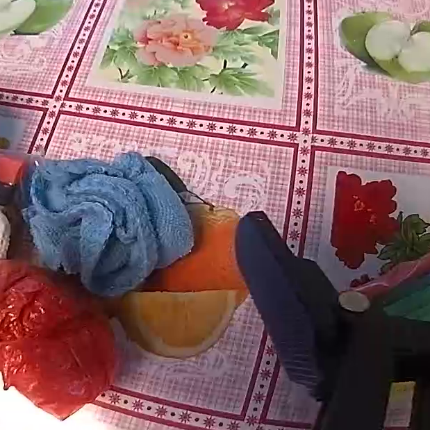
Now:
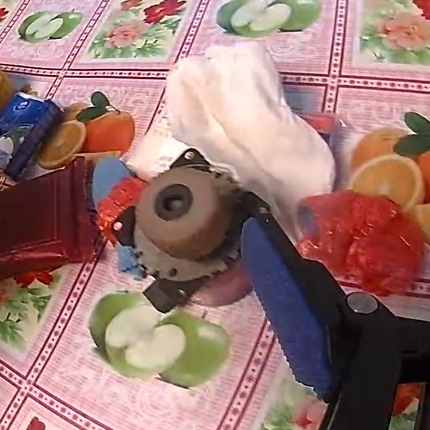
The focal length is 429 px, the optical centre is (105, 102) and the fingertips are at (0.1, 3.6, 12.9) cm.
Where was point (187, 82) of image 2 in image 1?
out of view
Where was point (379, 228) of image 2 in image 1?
[43, 327]
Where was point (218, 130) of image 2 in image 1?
out of view
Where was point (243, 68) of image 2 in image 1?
out of view
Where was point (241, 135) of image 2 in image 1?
out of view
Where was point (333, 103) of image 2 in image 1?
[47, 135]
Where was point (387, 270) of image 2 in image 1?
[49, 383]
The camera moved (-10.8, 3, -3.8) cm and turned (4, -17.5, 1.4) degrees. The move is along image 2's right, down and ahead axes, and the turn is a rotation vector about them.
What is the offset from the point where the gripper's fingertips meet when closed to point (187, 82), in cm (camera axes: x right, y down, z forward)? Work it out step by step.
In image 1: out of view, so can't triangulate
Depth ≈ 24.0 cm
Right of the camera = (x − centre x) × depth / focal length = (187 − 105) × 24.0 / 429 = 4.6 cm
Down from the camera = (y − centre y) × depth / focal length = (82 − 102) × 24.0 / 429 = -1.1 cm
From the fingertips = (right, down, depth) − fingertips = (4.6, -1.1, 24.0) − (0.1, 3.6, 12.9) = (4.5, -4.7, 11.1) cm
Between the fingers? no
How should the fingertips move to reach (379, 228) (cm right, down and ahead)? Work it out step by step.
In image 1: (43, 327)
Lens distortion: too large to triangulate
Depth ≈ 16.0 cm
Right of the camera ≈ 12.4 cm
Down from the camera ≈ 5.7 cm
From the fingertips = (right, down, depth) − fingertips = (12.4, 5.7, 16.0) − (0.1, 3.6, 12.9) = (12.3, 2.1, 3.1) cm
Between the fingers? no
